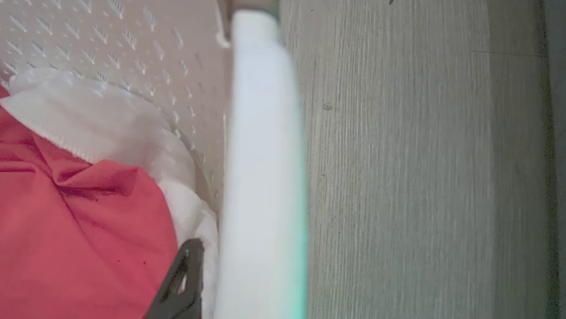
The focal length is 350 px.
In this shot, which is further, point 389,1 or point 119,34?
point 389,1

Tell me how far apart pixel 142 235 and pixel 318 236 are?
0.143 meters

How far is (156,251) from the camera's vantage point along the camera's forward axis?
14.8 cm

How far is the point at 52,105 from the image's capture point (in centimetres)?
15.2

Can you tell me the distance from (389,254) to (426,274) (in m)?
0.027

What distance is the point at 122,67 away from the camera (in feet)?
0.492

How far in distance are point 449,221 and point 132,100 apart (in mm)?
224

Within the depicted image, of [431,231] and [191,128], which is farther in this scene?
[431,231]

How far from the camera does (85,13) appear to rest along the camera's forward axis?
0.129m

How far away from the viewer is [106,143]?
15.7 centimetres

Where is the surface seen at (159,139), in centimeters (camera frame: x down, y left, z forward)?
(-1.0, 6.1, 16.9)

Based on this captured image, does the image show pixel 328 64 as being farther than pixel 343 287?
Yes

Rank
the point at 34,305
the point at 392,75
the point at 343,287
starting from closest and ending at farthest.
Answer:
the point at 34,305 < the point at 343,287 < the point at 392,75

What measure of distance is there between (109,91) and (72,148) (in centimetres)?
3.2

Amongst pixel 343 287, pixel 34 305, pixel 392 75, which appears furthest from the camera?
pixel 392 75

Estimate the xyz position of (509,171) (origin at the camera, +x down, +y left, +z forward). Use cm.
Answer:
(0.9, -15.6, 27.6)

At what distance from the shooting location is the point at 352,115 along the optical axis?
286 mm

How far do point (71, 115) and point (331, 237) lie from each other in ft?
0.612

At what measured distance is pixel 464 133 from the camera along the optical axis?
0.931ft

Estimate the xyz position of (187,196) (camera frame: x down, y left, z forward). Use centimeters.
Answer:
(1.7, 4.5, 16.0)

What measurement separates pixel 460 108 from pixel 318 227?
137 mm

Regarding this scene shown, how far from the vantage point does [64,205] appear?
0.145 m

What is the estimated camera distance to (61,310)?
13.2 centimetres
